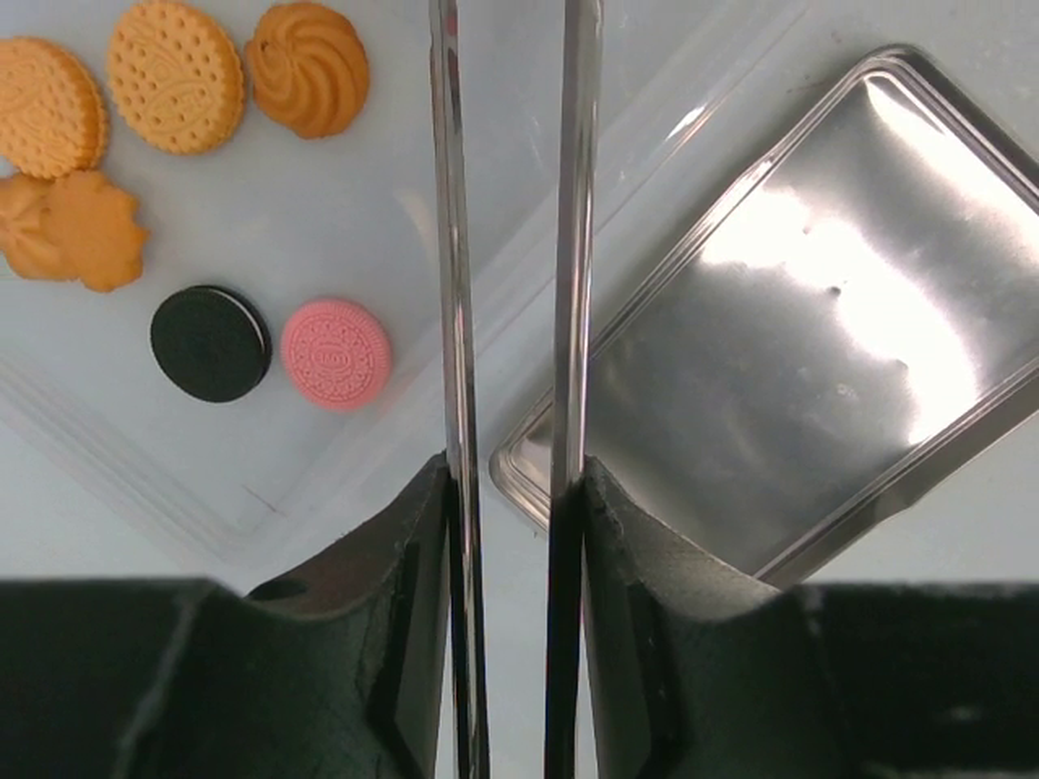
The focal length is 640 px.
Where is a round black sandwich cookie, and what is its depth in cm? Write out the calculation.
Pixel: (211, 340)
Opposite edges: (168, 299), (254, 385)
Size in the image = √((254 - 168)² + (385 - 299)²) = 122 px
True size ≈ 4.5 cm
Depth = focal length × true size / size in the image = 640 × 4.5 / 122 = 23.6 cm
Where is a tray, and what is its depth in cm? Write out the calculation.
Pixel: (828, 348)
Opposite edges: (711, 207), (965, 462)
Size in the image = √((965 - 711)² + (462 - 207)²) = 360 px
True size ≈ 12.7 cm
Depth = focal length × true size / size in the image = 640 × 12.7 / 360 = 22.6 cm
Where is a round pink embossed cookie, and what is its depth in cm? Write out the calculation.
Pixel: (336, 352)
Opposite edges: (311, 303), (362, 405)
Size in the image = √((362 - 311)² + (405 - 303)²) = 114 px
True size ≈ 4.3 cm
Depth = focal length × true size / size in the image = 640 × 4.3 / 114 = 24.1 cm
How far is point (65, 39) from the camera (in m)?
0.226
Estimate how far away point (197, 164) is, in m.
0.233
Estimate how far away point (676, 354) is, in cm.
22.5
